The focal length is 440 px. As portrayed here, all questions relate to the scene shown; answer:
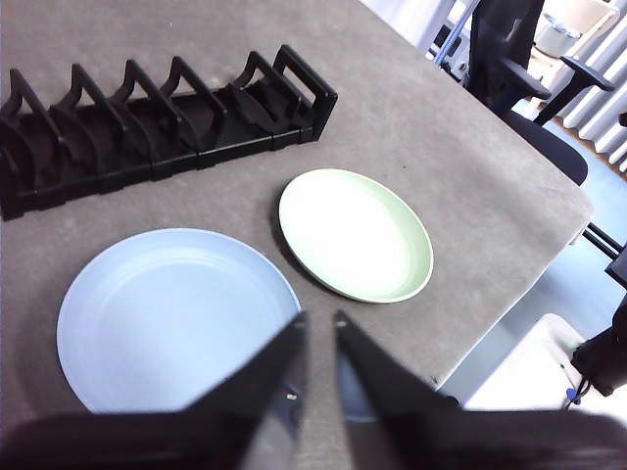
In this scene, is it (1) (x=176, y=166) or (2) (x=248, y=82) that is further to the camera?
(2) (x=248, y=82)

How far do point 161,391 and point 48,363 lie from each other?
0.087 meters

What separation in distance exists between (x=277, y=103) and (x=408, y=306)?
1.098 feet

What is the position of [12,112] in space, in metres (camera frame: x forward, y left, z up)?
(0.435, 0.301, 0.121)

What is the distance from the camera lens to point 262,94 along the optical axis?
0.635 m

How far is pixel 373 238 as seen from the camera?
1.842 feet

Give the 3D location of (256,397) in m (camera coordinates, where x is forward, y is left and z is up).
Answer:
(0.083, 0.012, -0.030)

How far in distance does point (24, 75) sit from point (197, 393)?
421mm

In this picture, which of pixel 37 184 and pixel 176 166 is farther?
pixel 176 166

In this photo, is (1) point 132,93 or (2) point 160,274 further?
(1) point 132,93

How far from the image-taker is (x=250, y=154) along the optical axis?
576 mm

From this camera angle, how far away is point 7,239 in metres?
0.391

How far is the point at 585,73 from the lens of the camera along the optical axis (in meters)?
1.675

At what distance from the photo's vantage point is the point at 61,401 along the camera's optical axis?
0.332m

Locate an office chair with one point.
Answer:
(519, 70)

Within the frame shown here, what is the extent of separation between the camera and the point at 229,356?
0.400 meters

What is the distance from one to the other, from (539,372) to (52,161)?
0.565m

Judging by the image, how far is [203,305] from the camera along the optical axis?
1.374 feet
